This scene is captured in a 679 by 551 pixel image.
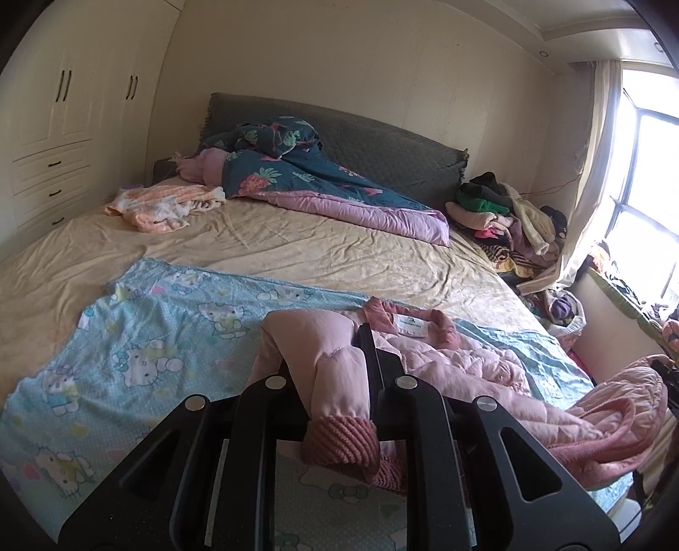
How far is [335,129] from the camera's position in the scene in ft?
5.753

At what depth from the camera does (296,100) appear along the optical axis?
1.772 metres

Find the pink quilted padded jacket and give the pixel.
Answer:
(458, 364)

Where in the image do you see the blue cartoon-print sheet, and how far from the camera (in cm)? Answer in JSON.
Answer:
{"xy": [139, 339], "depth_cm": 34.8}

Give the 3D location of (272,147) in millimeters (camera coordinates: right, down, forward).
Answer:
(-355, -652, 1258)

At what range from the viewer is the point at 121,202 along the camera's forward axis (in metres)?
0.708

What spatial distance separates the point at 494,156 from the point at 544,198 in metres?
0.632

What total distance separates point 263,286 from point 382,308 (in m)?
0.273

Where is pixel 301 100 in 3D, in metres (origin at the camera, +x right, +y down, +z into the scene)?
(-0.303, -1.368, 1.775)

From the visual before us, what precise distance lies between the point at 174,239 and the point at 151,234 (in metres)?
0.091

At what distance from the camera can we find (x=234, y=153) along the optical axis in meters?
1.242

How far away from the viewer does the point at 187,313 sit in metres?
0.435

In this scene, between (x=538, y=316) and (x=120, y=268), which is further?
(x=538, y=316)

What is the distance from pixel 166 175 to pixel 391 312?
1.865 meters

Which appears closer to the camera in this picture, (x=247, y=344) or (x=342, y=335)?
(x=342, y=335)

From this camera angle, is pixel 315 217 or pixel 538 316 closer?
pixel 315 217

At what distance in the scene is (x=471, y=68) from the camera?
1.633m

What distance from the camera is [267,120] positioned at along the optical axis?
1.496 meters

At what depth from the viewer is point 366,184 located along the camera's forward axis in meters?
1.393
